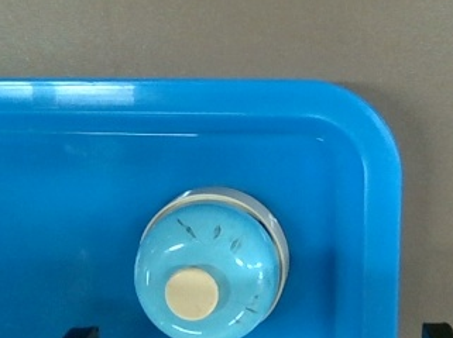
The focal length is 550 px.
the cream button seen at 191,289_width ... 2 centimeters
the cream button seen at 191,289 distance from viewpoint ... 20 centimeters
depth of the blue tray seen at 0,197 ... 25 centimeters
